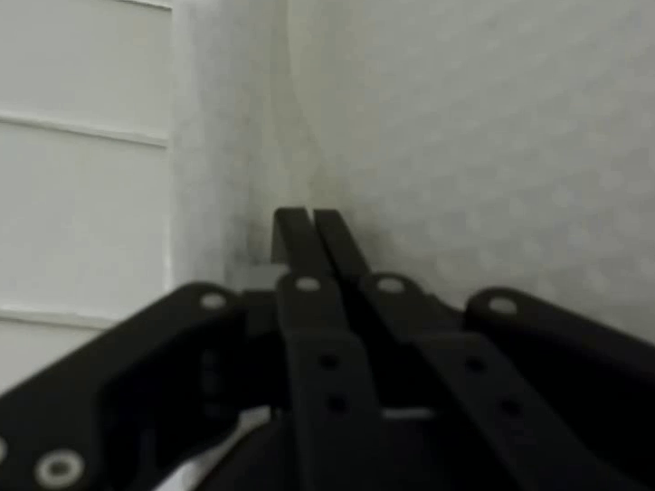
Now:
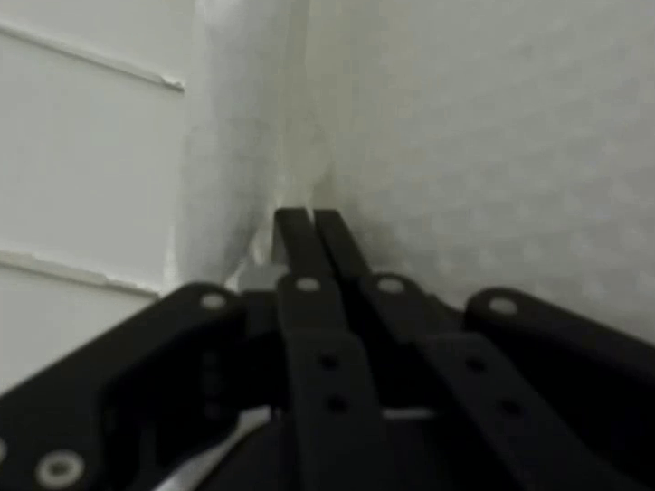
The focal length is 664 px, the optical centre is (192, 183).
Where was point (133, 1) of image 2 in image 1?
[136, 79]
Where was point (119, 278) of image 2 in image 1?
hidden
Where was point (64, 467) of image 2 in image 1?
on the gripper
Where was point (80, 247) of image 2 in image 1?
[112, 298]
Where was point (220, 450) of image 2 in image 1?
on the gripper
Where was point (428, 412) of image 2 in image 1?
on the gripper
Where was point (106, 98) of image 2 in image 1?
[122, 167]
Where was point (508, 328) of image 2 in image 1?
on the gripper
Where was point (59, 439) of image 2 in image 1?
on the gripper
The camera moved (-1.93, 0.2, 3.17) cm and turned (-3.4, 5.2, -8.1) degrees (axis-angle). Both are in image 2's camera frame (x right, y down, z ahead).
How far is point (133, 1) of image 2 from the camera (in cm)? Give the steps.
In image 1: (136, 79)
Lens distortion: small
Corrected for the turn = (136, 79) rotated by (3.4, -5.2, 8.1) degrees = (92, 26)
Parallax in x = 92 - 133 = -41 px
Pixels from centre = 92 - 192 = -100 px
Depth = (focal length · move right - pixels from centre · move ahead) / parallax = (664 · (-1.93) - (-100) · 3.17) / (-41) = (-1281.52 - (-317)) / (-41) = -964.52 / (-41) = 23.5 cm
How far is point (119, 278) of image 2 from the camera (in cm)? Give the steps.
In image 1: hidden, so can't triangulate
Estimated depth ≈ 19.7 cm
